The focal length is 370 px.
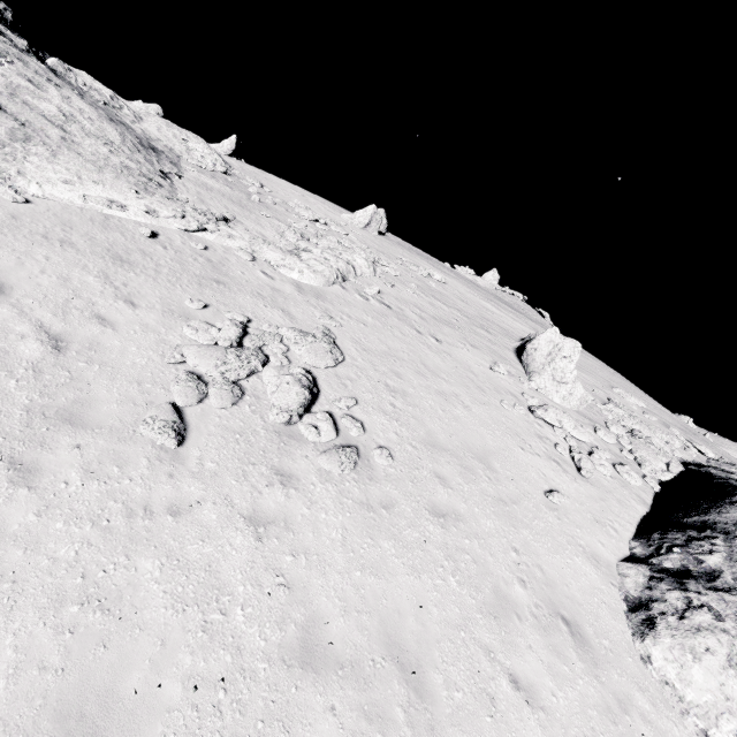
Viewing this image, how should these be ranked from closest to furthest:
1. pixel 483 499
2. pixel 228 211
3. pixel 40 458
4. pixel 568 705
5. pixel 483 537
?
pixel 40 458 → pixel 568 705 → pixel 483 537 → pixel 483 499 → pixel 228 211

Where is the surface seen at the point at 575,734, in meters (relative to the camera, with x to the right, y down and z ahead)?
(3.57, 6.32, 6.37)

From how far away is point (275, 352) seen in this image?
35.6ft

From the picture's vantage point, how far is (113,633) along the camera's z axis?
4816 millimetres

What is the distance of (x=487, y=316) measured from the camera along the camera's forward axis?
82.9 feet

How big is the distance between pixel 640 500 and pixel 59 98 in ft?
93.4

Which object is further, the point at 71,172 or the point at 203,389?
the point at 71,172

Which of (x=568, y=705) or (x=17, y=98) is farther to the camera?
(x=17, y=98)

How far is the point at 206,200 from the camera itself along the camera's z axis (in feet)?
63.0

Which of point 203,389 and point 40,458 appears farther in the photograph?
point 203,389

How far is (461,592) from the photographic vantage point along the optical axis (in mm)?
7434

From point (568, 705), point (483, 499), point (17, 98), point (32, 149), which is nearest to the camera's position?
point (568, 705)

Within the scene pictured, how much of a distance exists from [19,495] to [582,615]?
11005 millimetres

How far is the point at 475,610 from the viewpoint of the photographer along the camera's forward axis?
7266 mm

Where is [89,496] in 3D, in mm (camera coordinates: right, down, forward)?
(-4461, 2051, 5887)

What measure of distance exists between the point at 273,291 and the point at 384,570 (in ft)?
34.0

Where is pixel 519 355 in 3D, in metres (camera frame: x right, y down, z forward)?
(8.46, -0.74, 20.59)

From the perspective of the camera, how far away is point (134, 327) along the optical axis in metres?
9.16

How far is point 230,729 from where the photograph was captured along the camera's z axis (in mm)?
4648

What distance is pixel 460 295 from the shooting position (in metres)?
27.2

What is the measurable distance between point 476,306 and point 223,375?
69.0 ft

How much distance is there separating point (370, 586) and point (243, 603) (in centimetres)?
225

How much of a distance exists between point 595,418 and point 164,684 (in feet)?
61.2
